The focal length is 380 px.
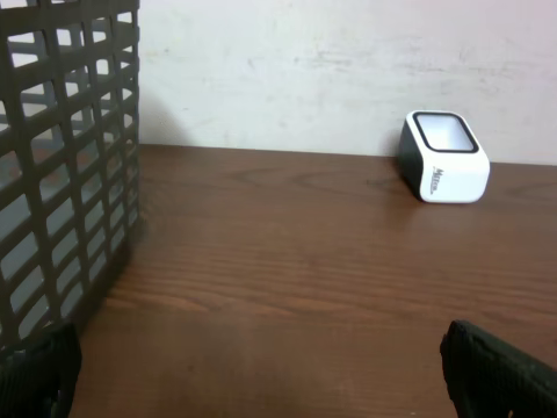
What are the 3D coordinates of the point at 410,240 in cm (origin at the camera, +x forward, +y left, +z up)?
(42.9, -14.6, -3.6)

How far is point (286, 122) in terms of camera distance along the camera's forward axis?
0.592 metres

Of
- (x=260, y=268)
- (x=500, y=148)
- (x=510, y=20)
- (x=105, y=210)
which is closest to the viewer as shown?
(x=105, y=210)

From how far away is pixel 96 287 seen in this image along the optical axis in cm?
29.3

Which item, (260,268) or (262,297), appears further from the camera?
(260,268)

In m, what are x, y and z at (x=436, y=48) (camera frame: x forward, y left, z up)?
(0.539, -0.221, 0.226)

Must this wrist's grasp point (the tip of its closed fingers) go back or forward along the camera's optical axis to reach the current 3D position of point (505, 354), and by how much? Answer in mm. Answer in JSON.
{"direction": "back", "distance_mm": 18}

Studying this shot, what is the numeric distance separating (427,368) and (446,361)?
0.223m

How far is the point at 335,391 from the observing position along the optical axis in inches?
10.56

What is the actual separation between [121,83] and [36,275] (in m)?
0.145

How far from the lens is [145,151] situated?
23.21 inches

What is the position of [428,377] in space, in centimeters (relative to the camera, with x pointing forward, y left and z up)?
(28.4, -11.1, -12.5)

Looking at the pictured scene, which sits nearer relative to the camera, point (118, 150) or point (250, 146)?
point (118, 150)

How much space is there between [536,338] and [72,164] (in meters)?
0.379

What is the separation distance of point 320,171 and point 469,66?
25.8cm

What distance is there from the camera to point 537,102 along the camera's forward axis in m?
0.582

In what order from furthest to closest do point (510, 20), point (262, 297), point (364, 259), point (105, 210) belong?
point (510, 20)
point (364, 259)
point (262, 297)
point (105, 210)

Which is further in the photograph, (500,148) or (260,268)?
(500,148)

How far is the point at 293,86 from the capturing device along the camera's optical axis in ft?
1.848

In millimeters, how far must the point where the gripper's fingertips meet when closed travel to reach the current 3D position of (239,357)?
207

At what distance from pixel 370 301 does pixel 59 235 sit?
25.8 cm

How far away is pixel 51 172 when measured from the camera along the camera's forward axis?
0.645ft

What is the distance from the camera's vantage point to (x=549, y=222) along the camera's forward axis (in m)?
0.484

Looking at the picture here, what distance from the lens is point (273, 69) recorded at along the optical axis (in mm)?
549

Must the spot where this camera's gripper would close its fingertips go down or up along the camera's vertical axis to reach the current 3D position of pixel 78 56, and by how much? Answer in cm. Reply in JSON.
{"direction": "up", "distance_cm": 12.0}

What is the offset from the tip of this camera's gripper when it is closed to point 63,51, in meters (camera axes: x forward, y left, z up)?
(0.096, 0.107, 0.117)

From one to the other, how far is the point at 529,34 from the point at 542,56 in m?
0.040
